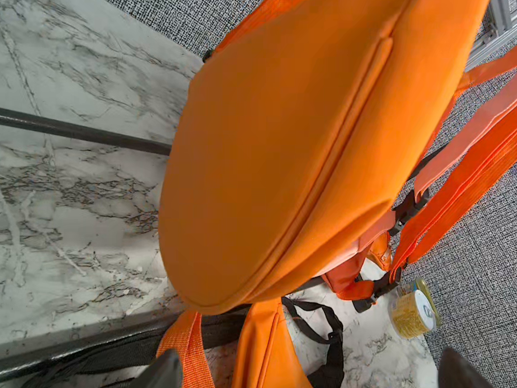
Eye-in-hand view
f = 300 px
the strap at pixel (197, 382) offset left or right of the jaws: left by 8.8 cm
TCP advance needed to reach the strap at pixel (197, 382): 9.2 cm
